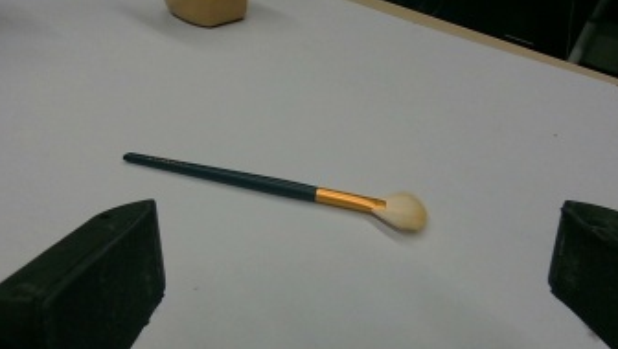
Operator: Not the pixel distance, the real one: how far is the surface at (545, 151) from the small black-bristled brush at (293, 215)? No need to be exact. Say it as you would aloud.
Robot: no small black-bristled brush in view
Operator: Give the depth of the surface at (488, 225) relative to the camera. No need to be exact. Say it as you would aloud.
Robot: twenty centimetres
Operator: Point to a brush.
Robot: (276, 188)
